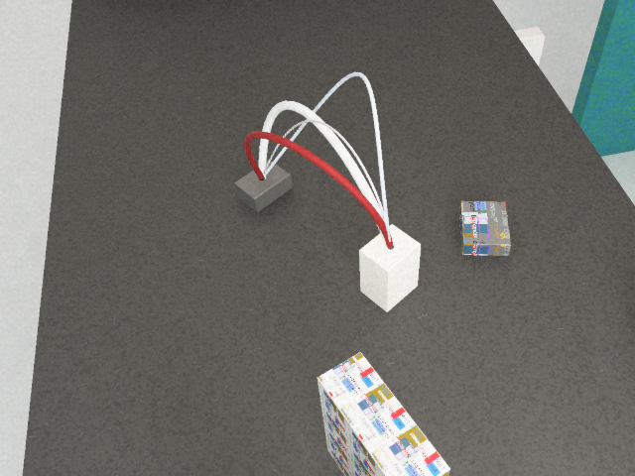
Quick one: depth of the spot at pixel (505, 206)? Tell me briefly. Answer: About 109.7 centimeters.
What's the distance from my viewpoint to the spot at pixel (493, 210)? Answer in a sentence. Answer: The depth is 109.3 centimeters.
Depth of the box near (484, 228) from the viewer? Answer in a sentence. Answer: Its depth is about 107.0 centimeters.
